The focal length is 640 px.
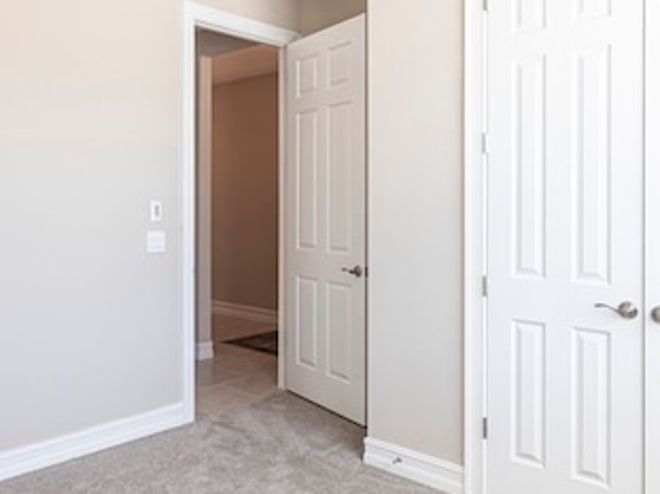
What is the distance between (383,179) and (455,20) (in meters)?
0.77

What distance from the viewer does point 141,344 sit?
341cm

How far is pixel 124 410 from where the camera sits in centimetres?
334

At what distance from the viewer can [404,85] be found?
2.96m

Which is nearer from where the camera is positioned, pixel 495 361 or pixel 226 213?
pixel 495 361

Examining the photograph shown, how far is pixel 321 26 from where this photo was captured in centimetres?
415

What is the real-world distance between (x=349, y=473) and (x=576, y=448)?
1.01 m

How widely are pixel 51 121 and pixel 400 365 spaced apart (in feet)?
6.59

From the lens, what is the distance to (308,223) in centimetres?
402

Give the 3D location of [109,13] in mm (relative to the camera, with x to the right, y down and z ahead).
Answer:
(-1130, -1193, 3135)

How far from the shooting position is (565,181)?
99.4 inches

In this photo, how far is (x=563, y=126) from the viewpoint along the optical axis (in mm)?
2514

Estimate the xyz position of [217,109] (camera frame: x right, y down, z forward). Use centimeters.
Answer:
(-131, -159, 725)

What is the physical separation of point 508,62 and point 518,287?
0.90 meters

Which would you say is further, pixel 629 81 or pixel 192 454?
pixel 192 454

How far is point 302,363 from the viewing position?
4162 mm

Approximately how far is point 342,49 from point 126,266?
1710 millimetres

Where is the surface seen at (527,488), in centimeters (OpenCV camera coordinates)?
(77, 95, 270)

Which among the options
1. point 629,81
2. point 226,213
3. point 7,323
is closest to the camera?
point 629,81

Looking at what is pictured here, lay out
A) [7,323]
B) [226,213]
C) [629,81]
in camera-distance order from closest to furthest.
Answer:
[629,81]
[7,323]
[226,213]

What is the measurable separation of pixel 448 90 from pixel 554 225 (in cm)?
73

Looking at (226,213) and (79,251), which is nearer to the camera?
(79,251)

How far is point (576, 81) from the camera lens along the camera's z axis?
2475mm
